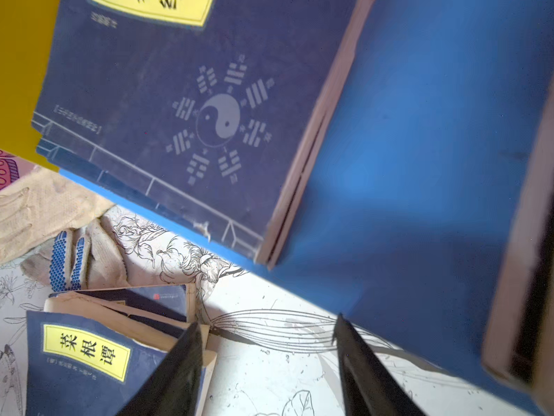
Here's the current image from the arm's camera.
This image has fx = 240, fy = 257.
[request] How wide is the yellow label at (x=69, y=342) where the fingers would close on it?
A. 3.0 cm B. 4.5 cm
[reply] A
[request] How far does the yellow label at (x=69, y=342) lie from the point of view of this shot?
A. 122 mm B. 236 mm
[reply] B
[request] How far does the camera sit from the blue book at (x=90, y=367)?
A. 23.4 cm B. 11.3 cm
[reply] A
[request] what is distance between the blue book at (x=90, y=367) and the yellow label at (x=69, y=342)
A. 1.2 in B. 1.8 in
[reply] A
